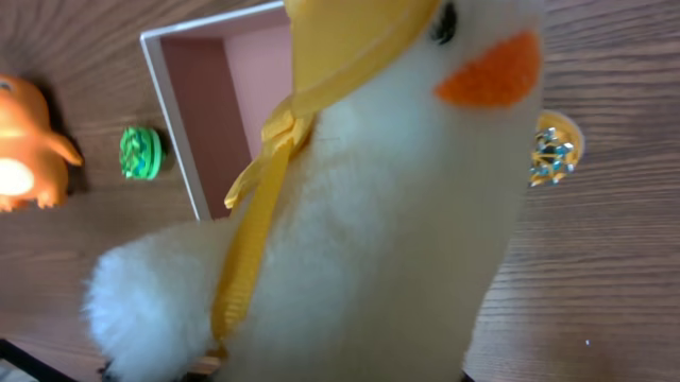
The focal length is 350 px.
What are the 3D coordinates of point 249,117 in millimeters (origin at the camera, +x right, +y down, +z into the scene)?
(-81, -67, 320)

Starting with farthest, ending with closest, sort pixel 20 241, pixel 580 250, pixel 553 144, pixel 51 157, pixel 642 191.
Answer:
pixel 20 241
pixel 51 157
pixel 580 250
pixel 642 191
pixel 553 144

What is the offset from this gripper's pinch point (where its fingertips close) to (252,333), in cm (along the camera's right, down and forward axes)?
(-1.4, -1.0, -3.6)

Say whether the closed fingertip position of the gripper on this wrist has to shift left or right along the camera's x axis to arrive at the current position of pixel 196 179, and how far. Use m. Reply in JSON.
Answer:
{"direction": "left", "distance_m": 0.107}

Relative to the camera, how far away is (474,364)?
355 mm

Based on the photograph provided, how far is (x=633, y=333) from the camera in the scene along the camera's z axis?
0.298 metres

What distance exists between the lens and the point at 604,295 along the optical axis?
0.956 feet

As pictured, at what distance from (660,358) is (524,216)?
17.8cm

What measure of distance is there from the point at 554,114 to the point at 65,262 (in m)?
0.603

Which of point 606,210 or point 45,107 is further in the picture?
point 45,107

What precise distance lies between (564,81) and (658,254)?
15.8 cm

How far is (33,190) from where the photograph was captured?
349 mm

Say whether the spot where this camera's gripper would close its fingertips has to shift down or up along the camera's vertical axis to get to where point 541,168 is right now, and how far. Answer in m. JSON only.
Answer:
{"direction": "up", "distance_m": 0.050}

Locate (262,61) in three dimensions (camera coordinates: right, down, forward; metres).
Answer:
(-0.064, -0.111, 0.296)

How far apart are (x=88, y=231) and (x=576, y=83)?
0.545m

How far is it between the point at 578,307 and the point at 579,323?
1.8 centimetres

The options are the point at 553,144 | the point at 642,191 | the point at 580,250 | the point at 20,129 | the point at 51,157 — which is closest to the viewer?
the point at 553,144

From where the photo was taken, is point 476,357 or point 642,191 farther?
point 476,357

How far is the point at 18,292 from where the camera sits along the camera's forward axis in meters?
0.542

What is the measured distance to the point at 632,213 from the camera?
262 millimetres

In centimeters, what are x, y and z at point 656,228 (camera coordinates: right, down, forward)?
(24.4, 3.0, 26.1)

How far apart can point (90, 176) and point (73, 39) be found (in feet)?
0.495

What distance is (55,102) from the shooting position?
375 millimetres

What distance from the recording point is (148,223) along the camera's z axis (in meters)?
0.407

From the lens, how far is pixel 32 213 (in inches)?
18.10

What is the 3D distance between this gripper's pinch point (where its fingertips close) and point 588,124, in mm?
252

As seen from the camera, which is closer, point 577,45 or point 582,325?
point 577,45
